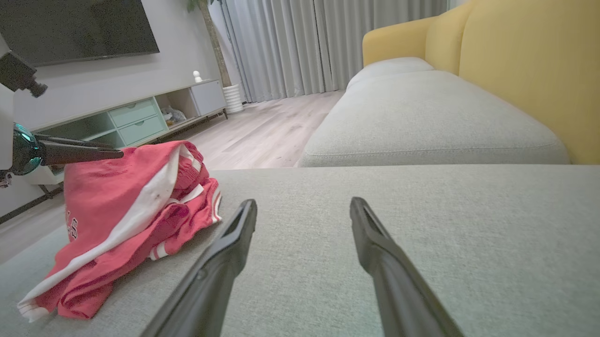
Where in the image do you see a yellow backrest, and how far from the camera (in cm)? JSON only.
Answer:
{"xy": [529, 70], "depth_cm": 57.0}

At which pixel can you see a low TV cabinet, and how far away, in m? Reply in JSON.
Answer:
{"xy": [131, 122], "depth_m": 1.873}

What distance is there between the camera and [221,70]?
305.1 centimetres

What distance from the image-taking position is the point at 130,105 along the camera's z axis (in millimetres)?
1850

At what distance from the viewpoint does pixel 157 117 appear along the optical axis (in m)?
2.068

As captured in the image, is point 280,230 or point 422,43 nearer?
point 280,230

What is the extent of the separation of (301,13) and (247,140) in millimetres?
2241

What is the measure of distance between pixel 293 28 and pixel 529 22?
3215 millimetres

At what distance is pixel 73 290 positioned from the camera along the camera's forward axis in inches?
7.82

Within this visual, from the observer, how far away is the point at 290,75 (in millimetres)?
3490

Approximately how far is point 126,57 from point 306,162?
8.412 feet

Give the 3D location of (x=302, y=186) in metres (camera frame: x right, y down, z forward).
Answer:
(0.003, -0.002, 0.334)

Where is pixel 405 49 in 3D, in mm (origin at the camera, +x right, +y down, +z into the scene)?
(1036, -1367, 2254)

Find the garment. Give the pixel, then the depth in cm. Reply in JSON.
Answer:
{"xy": [126, 206], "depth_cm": 24.6}

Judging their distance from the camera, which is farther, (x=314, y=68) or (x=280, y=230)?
(x=314, y=68)

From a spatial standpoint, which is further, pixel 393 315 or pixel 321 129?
pixel 321 129

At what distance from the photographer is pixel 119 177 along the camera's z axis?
284mm

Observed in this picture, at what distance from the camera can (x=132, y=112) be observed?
1.878 m

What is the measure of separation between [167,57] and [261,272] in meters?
3.123

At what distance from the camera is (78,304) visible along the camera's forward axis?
0.197m
